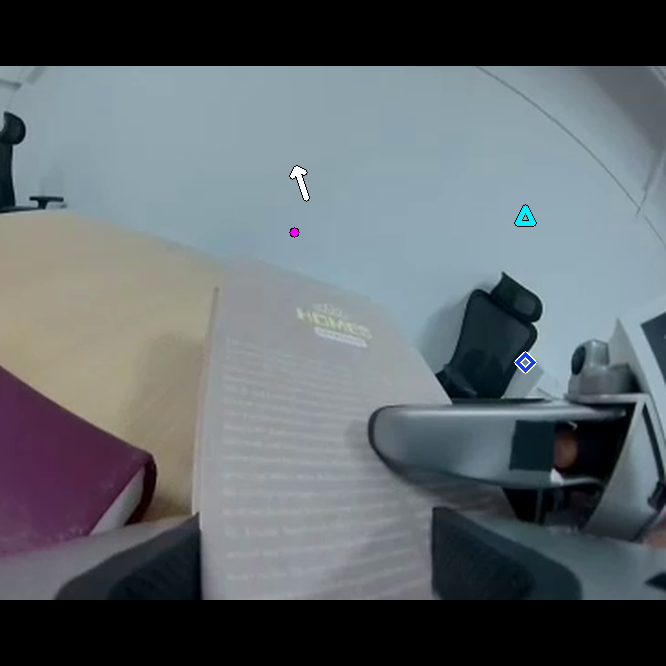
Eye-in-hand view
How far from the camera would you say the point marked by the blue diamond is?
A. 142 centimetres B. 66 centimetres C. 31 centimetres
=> A
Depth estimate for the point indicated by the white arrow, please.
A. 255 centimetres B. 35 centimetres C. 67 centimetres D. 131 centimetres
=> D
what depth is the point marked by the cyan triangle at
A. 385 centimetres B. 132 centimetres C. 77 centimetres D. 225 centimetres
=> B
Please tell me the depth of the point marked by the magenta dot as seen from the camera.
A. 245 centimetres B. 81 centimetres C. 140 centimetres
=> C
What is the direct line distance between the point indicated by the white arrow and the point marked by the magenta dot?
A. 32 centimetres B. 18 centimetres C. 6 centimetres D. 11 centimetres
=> A
